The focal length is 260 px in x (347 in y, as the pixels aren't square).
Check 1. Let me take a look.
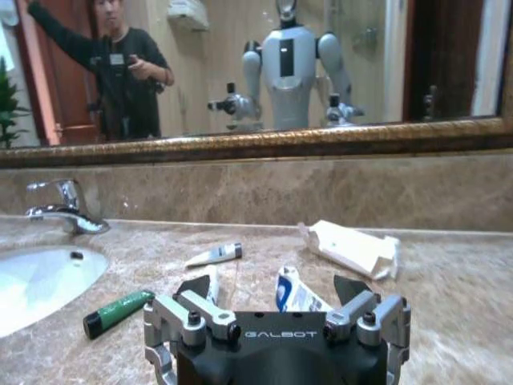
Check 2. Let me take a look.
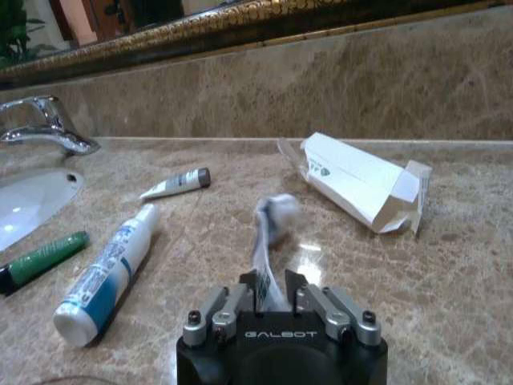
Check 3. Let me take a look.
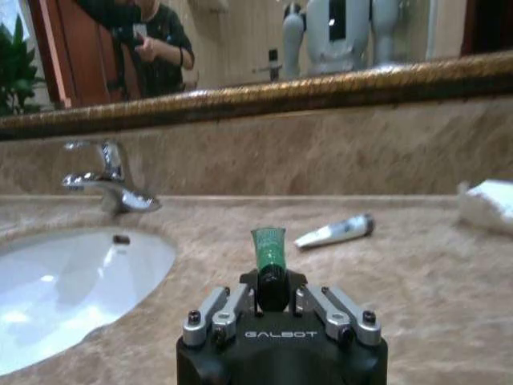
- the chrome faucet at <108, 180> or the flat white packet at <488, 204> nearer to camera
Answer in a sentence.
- Between the chrome faucet at <108, 180> and the flat white packet at <488, 204>, the lens is nearest to the flat white packet.
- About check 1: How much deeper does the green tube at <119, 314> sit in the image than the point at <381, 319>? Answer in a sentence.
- Seen from the camera, the green tube at <119, 314> lies further off than the point at <381, 319> by about 26.3 cm.
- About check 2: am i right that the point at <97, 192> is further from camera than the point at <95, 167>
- no
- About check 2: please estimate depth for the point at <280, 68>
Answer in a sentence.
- Measured from the camera, the point at <280, 68> is 43.3 cm away.
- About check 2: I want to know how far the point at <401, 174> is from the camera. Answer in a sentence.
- The distance from the camera to the point at <401, 174> comes out to 26.3 cm.
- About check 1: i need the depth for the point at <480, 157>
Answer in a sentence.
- From the lens, the point at <480, 157> is about 51.6 cm away.
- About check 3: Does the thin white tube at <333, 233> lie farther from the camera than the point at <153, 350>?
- yes
